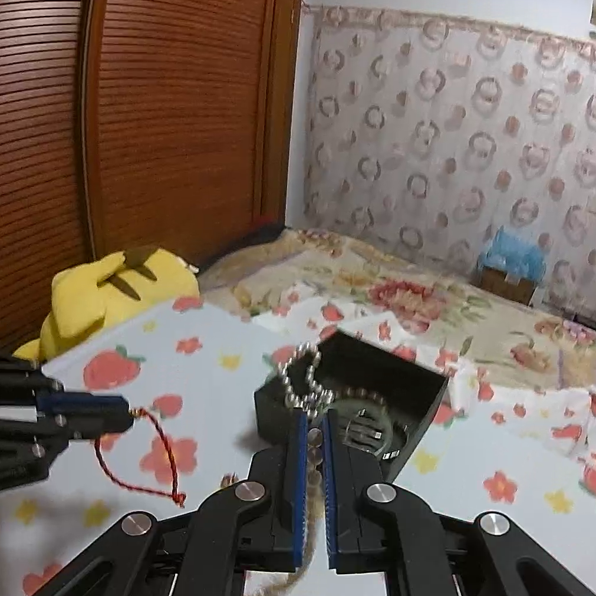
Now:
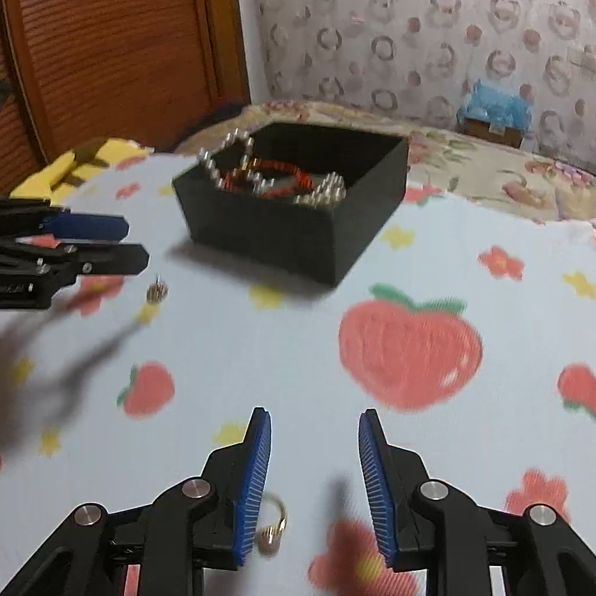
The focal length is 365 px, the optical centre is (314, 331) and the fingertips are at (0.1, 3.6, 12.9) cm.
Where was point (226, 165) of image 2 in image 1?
[296, 379]
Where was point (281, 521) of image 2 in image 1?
out of view
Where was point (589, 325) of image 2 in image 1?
[557, 536]
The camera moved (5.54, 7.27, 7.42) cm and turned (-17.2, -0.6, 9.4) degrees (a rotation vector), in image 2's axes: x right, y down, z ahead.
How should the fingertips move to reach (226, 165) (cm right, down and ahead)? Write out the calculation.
Same point in image 1: (296, 379)
Lens distortion: too large to triangulate
Depth: about 26.3 cm
Right of the camera: about -7.1 cm
Down from the camera: about -13.2 cm
From the fingertips = (right, down, depth) - fingertips = (-7.1, -13.2, 26.3) - (0.1, 3.6, 12.9) = (-7.2, -16.8, 13.4) cm
Between the fingers? no
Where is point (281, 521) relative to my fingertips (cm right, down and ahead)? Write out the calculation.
Same point in image 1: out of view, so can't triangulate
Depth: about 13.7 cm
Right of the camera: about -1.4 cm
Down from the camera: about 7.9 cm
From the fingertips = (right, down, depth) - fingertips = (-1.4, 7.9, 13.7) - (0.1, 3.6, 12.9) = (-1.5, 4.3, 0.8) cm
Between the fingers? no
